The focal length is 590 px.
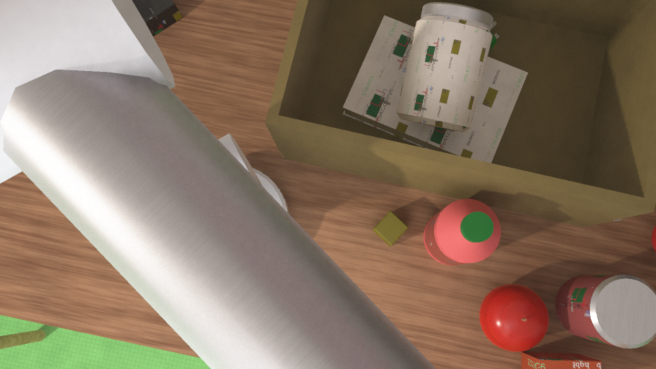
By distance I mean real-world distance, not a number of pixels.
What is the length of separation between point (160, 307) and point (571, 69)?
649mm

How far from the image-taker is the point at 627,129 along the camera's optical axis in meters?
0.628

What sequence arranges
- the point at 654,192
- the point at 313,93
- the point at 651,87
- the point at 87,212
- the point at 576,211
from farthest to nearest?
the point at 313,93 > the point at 576,211 > the point at 651,87 > the point at 654,192 > the point at 87,212

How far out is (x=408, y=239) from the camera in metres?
0.724

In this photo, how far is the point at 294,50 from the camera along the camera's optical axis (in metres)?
0.588

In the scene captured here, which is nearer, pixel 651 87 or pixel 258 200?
pixel 258 200

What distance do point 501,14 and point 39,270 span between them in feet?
2.206

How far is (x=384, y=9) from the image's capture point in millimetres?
770

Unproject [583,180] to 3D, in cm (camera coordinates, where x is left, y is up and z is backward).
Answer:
(-31.5, 0.5, -72.1)

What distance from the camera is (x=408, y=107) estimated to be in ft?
2.108

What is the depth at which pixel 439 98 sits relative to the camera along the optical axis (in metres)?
0.626

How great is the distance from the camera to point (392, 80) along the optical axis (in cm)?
72.2

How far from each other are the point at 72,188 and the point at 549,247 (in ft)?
1.976

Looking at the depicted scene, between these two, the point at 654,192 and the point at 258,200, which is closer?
the point at 258,200

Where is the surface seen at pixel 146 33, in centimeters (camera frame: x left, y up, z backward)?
(9.8, 8.2, -31.7)

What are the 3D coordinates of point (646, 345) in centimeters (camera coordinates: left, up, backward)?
(-37.8, -19.1, -69.6)

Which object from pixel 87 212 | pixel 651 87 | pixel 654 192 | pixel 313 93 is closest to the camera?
pixel 87 212

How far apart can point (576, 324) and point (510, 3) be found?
39.2cm

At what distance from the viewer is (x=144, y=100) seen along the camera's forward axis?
26.9 centimetres

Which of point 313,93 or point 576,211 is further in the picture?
point 313,93

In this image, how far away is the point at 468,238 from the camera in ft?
1.879

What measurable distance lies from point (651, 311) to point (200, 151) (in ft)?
1.722

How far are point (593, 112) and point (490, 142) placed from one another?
0.149 metres
